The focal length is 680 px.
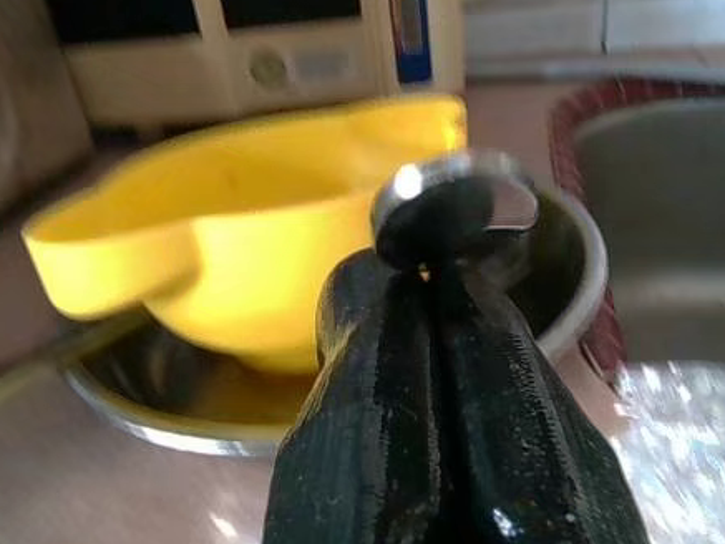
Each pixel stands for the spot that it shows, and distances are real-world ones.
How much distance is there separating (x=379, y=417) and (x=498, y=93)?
0.369 m

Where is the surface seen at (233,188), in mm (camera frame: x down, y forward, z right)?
(-29, 229, -44)

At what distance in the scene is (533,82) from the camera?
1.357 feet

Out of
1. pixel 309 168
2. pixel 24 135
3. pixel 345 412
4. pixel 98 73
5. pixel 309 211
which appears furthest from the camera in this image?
pixel 98 73

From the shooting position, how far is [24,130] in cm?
31.7

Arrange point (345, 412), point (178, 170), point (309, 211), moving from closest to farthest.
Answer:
1. point (345, 412)
2. point (309, 211)
3. point (178, 170)

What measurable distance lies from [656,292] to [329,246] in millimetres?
346

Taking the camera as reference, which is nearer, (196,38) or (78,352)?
(78,352)

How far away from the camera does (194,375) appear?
196 mm

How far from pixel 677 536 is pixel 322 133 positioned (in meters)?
0.166

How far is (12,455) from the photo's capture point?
0.616 ft

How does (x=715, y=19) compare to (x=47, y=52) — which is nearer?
(x=47, y=52)

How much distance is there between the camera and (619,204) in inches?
15.93

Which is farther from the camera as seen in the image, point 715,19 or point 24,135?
point 715,19

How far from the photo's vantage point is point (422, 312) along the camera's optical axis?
0.081 metres

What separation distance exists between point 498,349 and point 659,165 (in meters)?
0.378

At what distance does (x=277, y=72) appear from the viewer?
0.342 meters

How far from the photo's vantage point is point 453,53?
1.109 feet

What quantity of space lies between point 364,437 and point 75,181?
1.094ft

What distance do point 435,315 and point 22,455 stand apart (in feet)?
0.505

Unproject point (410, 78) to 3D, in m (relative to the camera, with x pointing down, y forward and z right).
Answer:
(-0.099, 0.338, 0.024)

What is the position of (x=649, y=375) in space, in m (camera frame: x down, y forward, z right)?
(0.022, 0.138, 0.060)

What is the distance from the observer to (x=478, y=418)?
6.4cm
